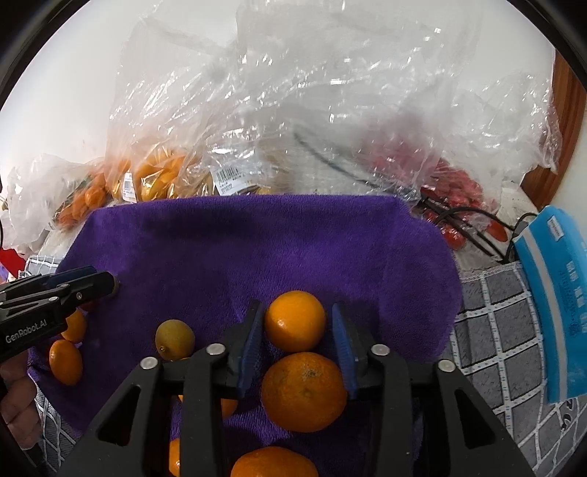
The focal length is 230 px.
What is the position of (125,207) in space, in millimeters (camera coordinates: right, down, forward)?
(-173, -43, 175)

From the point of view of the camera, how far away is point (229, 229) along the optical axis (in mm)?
171

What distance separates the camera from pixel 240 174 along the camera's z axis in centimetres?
18.6

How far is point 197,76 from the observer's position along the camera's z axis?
0.550 feet

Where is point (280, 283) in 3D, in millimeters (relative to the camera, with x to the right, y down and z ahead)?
(-12, 22, 152)

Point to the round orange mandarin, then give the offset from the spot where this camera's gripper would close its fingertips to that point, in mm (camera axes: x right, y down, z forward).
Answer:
[295,319], offset (-2, -4, -25)

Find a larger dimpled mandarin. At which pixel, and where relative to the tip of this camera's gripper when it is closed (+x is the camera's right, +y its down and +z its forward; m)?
(303, 391), offset (0.001, 0.024, -0.046)

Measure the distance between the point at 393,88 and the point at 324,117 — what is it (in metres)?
0.049

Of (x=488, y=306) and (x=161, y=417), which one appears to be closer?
(x=161, y=417)

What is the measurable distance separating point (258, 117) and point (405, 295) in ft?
0.513

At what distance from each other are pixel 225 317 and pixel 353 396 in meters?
0.099

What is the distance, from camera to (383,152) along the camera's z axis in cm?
14.2

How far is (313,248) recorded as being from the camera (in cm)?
16.3

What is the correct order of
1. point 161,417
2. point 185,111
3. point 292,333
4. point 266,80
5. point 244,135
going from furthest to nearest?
point 185,111 > point 244,135 > point 266,80 > point 292,333 > point 161,417

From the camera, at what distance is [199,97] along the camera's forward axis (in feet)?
0.583

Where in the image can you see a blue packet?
(554,308)

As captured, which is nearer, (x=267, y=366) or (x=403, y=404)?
(x=403, y=404)

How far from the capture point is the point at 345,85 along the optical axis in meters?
0.106

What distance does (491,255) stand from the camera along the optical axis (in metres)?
0.140

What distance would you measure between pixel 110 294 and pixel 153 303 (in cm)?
5.1
